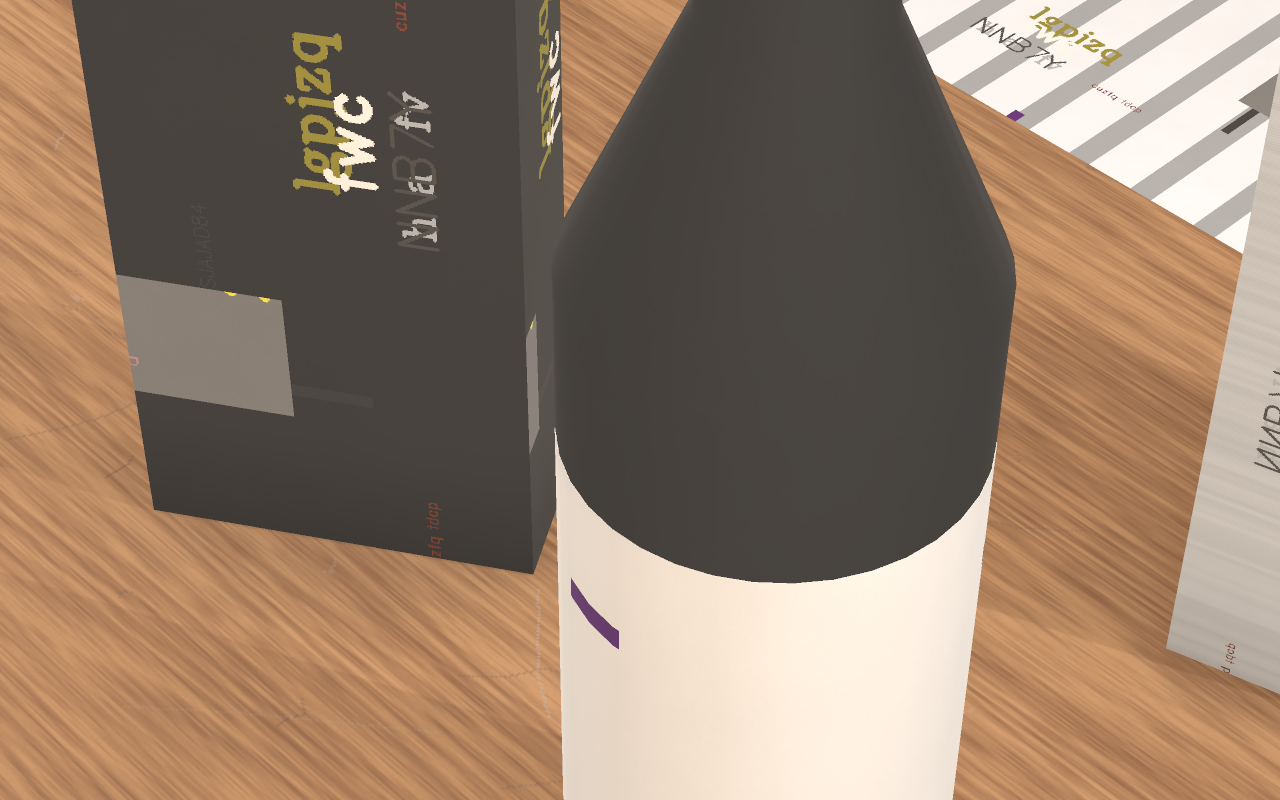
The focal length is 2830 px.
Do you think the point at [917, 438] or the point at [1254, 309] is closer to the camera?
The point at [917, 438]

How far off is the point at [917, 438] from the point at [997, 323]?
Roughly 23 millimetres

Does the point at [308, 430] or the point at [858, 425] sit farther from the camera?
The point at [308, 430]

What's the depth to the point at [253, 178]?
Roughly 602 millimetres

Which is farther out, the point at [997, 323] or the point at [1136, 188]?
The point at [1136, 188]

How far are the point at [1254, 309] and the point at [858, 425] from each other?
Roughly 167 millimetres

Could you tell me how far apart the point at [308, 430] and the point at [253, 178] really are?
Roughly 73 millimetres

